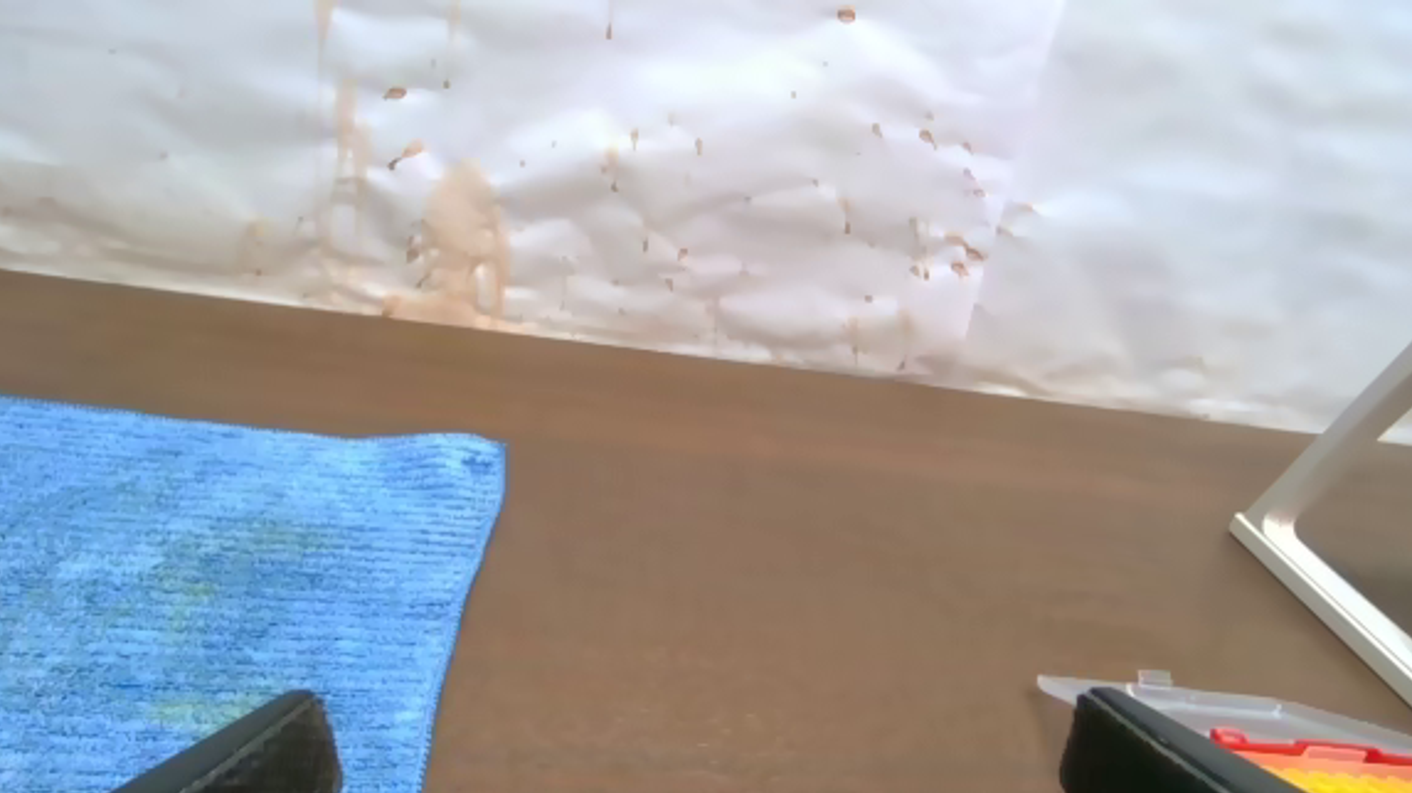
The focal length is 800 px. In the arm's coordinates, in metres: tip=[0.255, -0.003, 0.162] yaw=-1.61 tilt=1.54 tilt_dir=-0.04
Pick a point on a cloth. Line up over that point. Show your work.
Cloth: pixel (156, 614)
Spot straight below the gripper: below the picture
Gap right in the picture ≈ -0.192 m
Gap up in the picture ≈ 0.160 m
Picture right, in the arm's axes = (cos(yaw), sin(yaw)) = (cos(-1.61), sin(-1.61)) = (-0.039, -0.999)
Picture up, in the arm's axes = (-sin(yaw), cos(yaw)) = (0.999, -0.039)
Move = gap right * picture right + gap up * picture up = -0.192 * (-0.039, -0.999) + 0.160 * (0.999, -0.039) = (0.167, 0.186) m
New position = tip + move = (0.255, -0.003) + (0.167, 0.186) = (0.422, 0.183) m
Length of the move = sqrt(0.167^2 + 0.186^2) = 0.250 m
Lined up before the move (within 0.02 m)? 0.250 >= 0.02, so no
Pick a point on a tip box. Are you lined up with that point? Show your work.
Tip box: pixel (1324, 769)
Spot straight below the gripper: below the picture
Gap right in the picture ≈ 0.227 m
Gap up in the picture ≈ 0.127 m
Picture right, in the arm's axes = (cos(yaw), sin(yaw)) = (cos(-1.61), sin(-1.61)) = (-0.039, -0.999)
Picture up, in the arm's axes = (-sin(yaw), cos(yaw)) = (0.999, -0.039)
Move = gap right * picture right + gap up * picture up = 0.227 * (-0.039, -0.999) + 0.127 * (0.999, -0.039) = (0.118, -0.232) m
New position = tip + move = (0.255, -0.003) + (0.118, -0.232) = (0.373, -0.235) m
Length of the move = sqrt(0.118^2 + (-0.232)^2) = 0.260 m
Lined up (within 0.02 m)? 0.260 >= 0.02, so no
